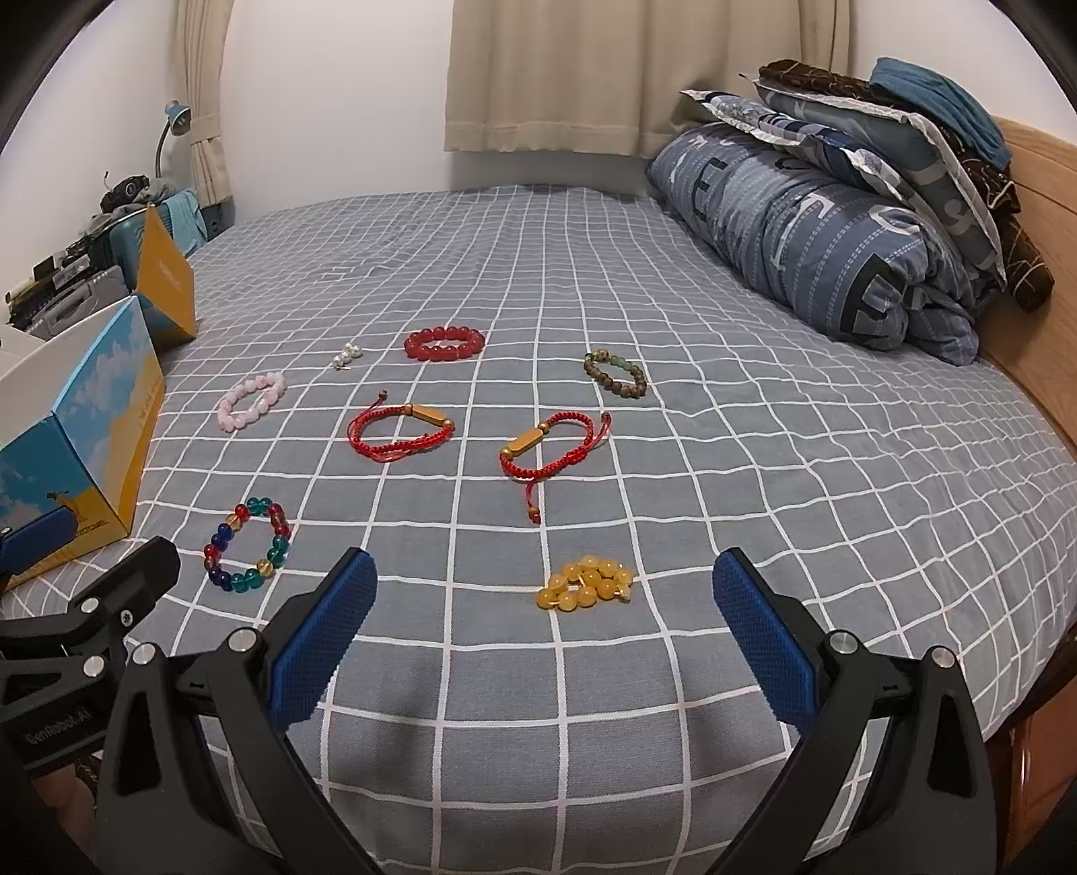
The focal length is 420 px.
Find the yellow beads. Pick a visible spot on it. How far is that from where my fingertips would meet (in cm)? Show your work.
Where the fingertips would meet: pixel (553, 551), depth: about 12.9 cm
Yellow beads: pixel (585, 584), depth: about 19.3 cm
Forward = object depth - fingertip depth = 19.3 - 12.9 = 6.4 cm
Right of the fingertips: about 1.6 cm
Down from the fingertips: about 3.5 cm
Distance = sqrt(forward^2 + right^2 + down^2) = sqrt(6.4^2 + 1.6^2 + 3.5^2) = 7.5 cm
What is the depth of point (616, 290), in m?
0.56
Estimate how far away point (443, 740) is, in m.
0.12
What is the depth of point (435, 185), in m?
1.04
